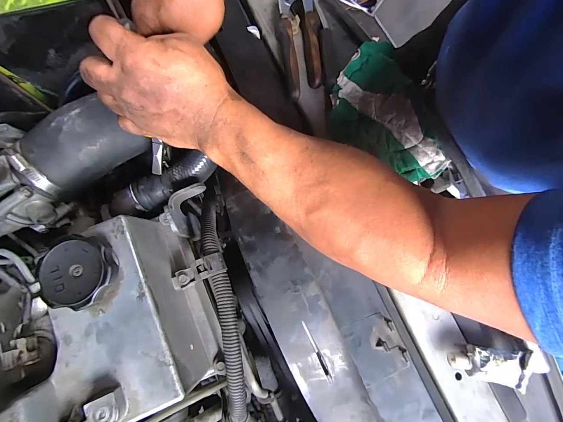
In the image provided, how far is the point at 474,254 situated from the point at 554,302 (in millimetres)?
42

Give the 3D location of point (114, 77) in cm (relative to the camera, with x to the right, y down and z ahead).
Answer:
(-13.3, -10.7, 22.6)

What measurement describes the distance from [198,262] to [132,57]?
7.67 inches

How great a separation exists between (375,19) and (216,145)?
6.445 ft

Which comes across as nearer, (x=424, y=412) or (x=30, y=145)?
(x=424, y=412)

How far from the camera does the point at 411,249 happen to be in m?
0.193

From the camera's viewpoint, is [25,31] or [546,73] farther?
[25,31]

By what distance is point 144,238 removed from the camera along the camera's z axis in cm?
30.1

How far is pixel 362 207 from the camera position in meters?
0.209

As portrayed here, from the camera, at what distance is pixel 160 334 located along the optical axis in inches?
10.19

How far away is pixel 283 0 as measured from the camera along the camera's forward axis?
37.9 centimetres

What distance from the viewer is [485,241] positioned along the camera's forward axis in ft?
0.556

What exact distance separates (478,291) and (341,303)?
137 millimetres

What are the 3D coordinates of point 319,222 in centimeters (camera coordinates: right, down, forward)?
(3.0, 0.9, 22.5)

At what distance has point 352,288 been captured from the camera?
290 millimetres

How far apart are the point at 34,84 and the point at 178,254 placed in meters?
0.332

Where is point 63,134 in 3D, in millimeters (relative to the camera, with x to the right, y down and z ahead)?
(-234, -82, 304)

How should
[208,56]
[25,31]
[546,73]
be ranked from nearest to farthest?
[546,73], [208,56], [25,31]

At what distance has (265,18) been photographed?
15.46 inches

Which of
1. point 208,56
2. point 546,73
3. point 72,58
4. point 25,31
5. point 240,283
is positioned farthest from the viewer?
point 240,283

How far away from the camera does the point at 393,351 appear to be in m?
0.277

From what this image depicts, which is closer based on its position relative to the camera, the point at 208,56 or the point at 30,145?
the point at 208,56

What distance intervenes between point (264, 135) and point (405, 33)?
199.0 centimetres
